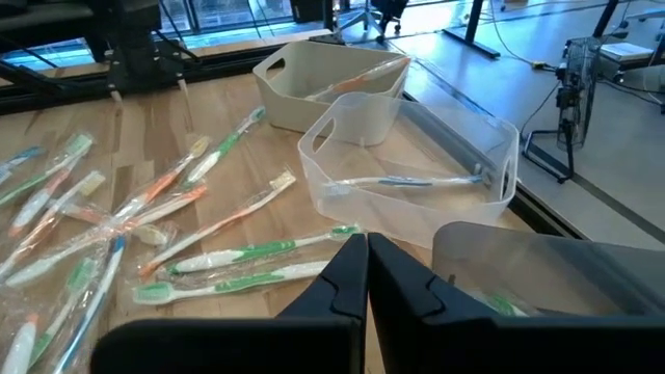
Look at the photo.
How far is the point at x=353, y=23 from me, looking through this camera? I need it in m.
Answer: 3.34 meters
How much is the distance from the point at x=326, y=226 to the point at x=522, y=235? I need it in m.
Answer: 0.18 meters
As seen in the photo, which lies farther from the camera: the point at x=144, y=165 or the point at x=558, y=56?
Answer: the point at x=558, y=56
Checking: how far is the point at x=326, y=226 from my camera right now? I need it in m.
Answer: 0.35 meters
